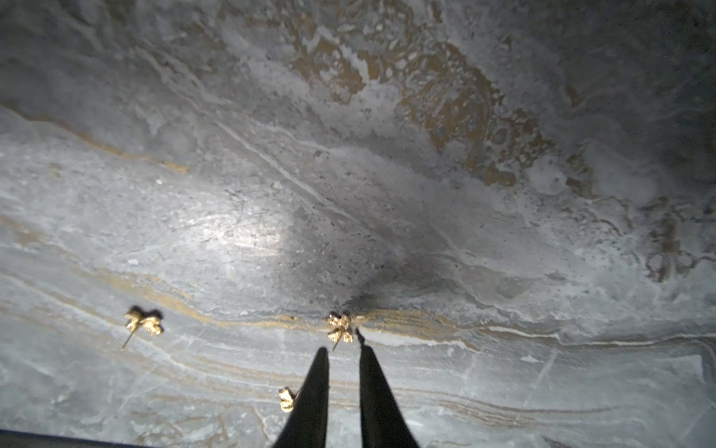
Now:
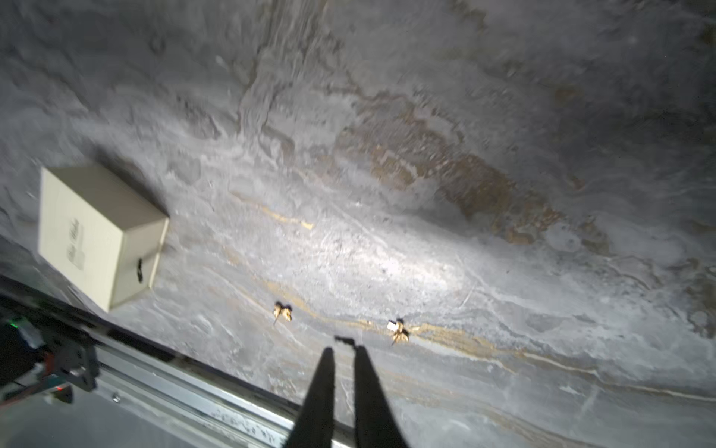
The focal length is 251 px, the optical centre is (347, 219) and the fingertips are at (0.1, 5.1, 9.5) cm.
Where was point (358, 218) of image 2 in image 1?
[272, 152]
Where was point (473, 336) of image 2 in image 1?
[434, 316]
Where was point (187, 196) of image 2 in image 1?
out of view
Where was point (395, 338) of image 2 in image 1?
[333, 336]
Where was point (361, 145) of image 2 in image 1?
[271, 11]
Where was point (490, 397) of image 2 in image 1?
[447, 385]
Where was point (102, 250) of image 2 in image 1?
out of view
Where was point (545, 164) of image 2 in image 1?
[542, 69]
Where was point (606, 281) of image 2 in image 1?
[583, 229]
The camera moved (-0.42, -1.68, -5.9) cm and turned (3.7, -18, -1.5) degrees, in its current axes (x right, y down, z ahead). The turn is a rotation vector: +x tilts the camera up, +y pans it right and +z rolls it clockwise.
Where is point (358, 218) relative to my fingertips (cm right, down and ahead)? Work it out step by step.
Match in image 1: (272, 152)
Lens distortion: small
Without the rotation = (272, 152) rotated by (-3.7, 18, 1.5) degrees = (355, 171)
Shift in y = 171 - 218 = -47 px
Pixels from centre = 171 - 219 = -48 px
Depth = (focal length * move down - pixels from centre * move ahead) / shift = (251 * (-1.68) - (-48) * (-5.9)) / (-47) = (-421.68 - 283.2) / (-47) = -704.88 / (-47) = 15.0 cm
Right of the camera = (x - centre x) * depth / focal length = (358 - 347) * 15.0 / 251 = 0.7 cm
Down from the camera = (y - centre y) * depth / focal length = (218 - 219) * 15.0 / 251 = -0.1 cm
From the fingertips = (right, down, depth) - fingertips = (0.7, -0.1, 15.0) - (0.1, 5.1, 9.5) = (0.6, -5.2, 5.5) cm
Between the fingers? no
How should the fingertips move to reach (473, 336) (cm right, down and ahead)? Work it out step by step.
Match in image 1: (434, 316)
Lens distortion: small
Without the rotation = (434, 316) rotated by (-3.7, 18, 1.5) degrees = (538, 360)
Shift in x = 538 - 473 = 65 px
Pixels from centre = 538 - 347 = 191 px
Depth = (focal length * move right - pixels from centre * move ahead) / shift = (251 * (-0.42) - 191 * (-5.9)) / 65 = (-105.42 - (-1126.9)) / 65 = 1021.48 / 65 = 15.7 cm
Right of the camera: about 7.9 cm
Down from the camera: about 6.9 cm
From the fingertips = (right, down, depth) - fingertips = (7.9, 6.9, 15.7) - (0.1, 5.1, 9.5) = (7.8, 1.8, 6.2) cm
Between the fingers? no
